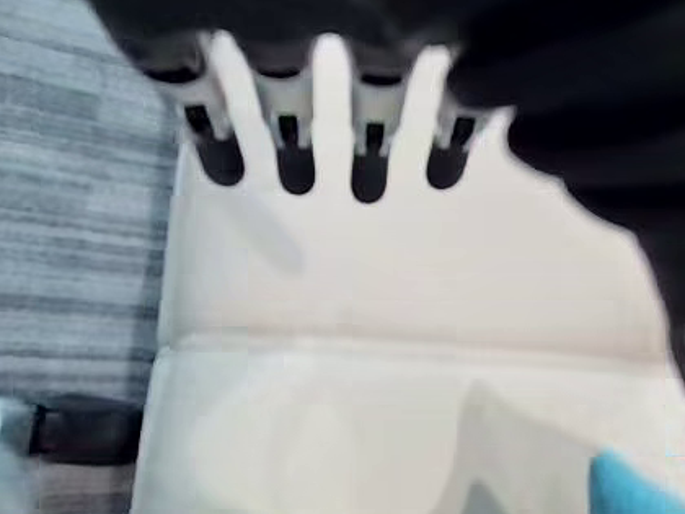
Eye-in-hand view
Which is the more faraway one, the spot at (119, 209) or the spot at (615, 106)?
the spot at (119, 209)
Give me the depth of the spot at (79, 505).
about 19.2 inches
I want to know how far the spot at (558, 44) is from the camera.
about 2.4 inches
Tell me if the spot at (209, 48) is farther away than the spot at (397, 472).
no
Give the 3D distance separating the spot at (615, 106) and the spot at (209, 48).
about 2.6 inches
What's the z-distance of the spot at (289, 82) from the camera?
about 3.8 inches
